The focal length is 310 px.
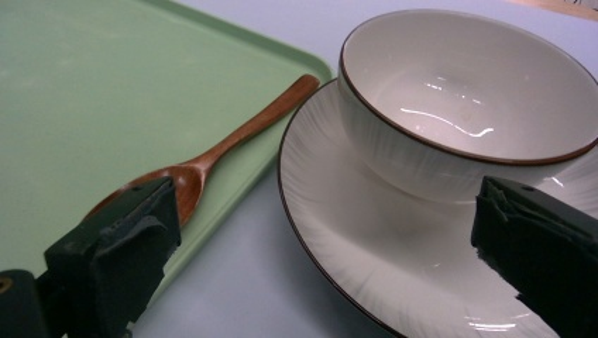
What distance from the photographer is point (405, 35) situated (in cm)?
17.6

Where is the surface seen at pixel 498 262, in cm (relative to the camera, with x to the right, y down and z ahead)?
(5.2, 2.4, 7.9)

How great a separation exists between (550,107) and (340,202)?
11.5 centimetres

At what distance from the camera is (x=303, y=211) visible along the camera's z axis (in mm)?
154

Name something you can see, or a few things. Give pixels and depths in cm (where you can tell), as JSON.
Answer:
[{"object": "spoon", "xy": [232, 141], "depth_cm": 19.0}, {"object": "plate", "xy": [337, 233], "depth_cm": 15.7}, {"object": "bowl", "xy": [452, 92]}]

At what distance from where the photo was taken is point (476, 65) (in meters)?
0.174

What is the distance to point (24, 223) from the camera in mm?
163

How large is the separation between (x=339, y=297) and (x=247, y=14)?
0.278 meters

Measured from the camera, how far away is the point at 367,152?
14.7 cm

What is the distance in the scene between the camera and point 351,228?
161 millimetres

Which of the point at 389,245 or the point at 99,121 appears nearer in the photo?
the point at 389,245

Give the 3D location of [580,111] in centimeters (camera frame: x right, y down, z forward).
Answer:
(12.9, -2.6, 14.0)

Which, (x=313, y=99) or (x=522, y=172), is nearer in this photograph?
(x=522, y=172)

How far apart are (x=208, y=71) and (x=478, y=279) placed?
0.230 metres

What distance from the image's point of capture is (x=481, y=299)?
14.1 centimetres

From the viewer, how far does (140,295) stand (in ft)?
0.224

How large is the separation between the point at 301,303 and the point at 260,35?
8.49 inches

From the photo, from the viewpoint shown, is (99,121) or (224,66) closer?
(99,121)
